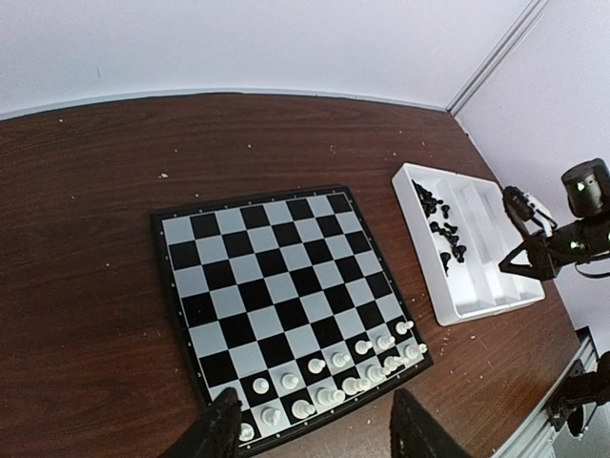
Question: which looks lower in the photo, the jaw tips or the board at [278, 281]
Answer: The jaw tips.

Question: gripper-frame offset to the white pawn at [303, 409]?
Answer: Left 1.2 centimetres, down 18.8 centimetres, forward 13.1 centimetres.

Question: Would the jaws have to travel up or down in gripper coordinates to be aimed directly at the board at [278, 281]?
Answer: Down.

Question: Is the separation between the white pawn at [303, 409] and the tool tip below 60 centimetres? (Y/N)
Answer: Y.

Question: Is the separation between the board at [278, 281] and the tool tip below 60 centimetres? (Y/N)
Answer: Y.

